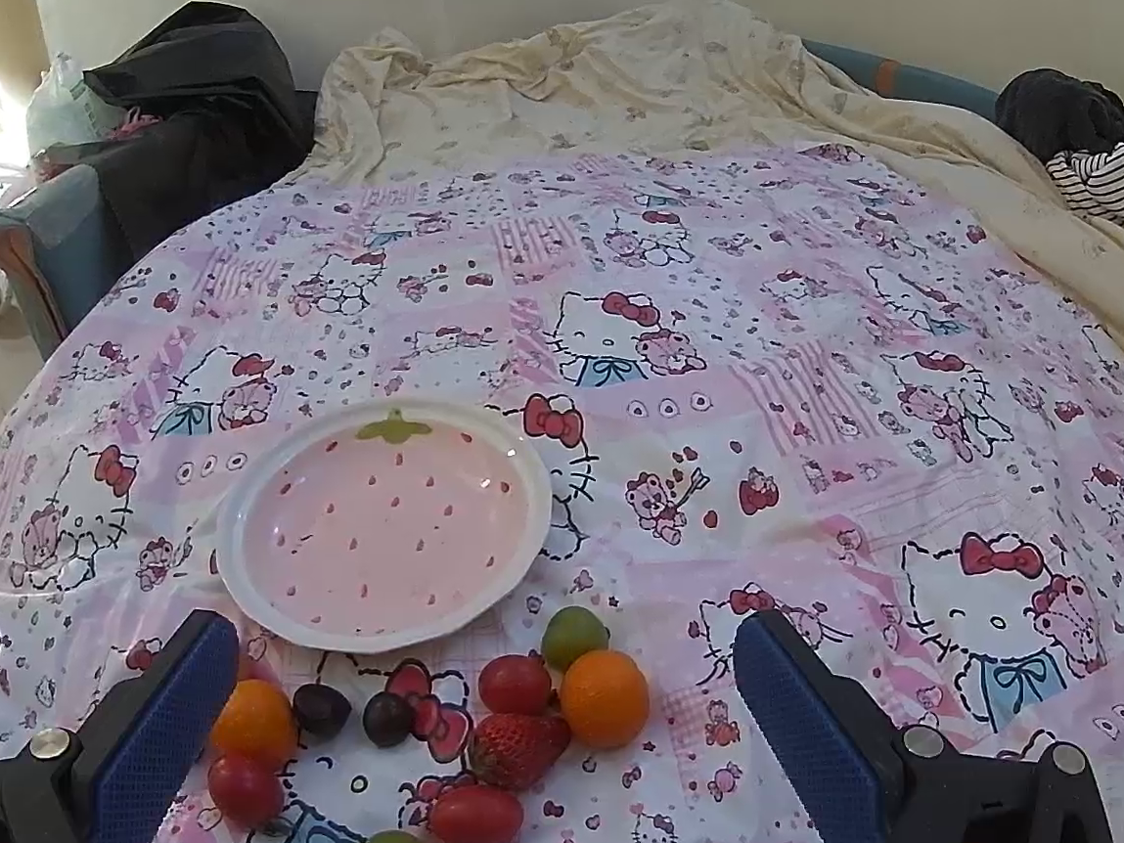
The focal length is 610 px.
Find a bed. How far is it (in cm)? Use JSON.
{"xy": [851, 379], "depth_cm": 38.0}
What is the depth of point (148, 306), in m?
0.540
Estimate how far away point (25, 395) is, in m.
0.444
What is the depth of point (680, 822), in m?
0.193
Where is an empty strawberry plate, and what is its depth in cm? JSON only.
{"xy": [235, 565], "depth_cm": 32.2}
